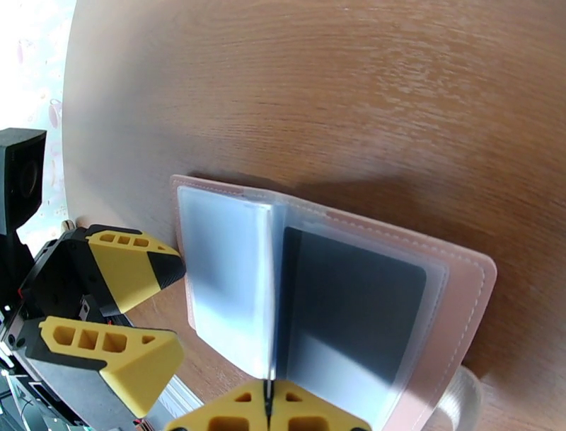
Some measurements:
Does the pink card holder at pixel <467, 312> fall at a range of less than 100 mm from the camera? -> Yes
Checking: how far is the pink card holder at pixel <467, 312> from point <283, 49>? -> Close to 109 mm.
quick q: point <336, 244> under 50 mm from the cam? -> No
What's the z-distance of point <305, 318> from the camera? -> Its depth is about 113 mm.
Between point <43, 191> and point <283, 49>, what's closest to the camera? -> Point <283, 49> is closest.
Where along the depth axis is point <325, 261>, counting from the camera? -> The depth is 101 mm.
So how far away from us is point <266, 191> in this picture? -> Depth: 118 mm.
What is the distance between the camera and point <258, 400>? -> Roughly 74 mm from the viewpoint.
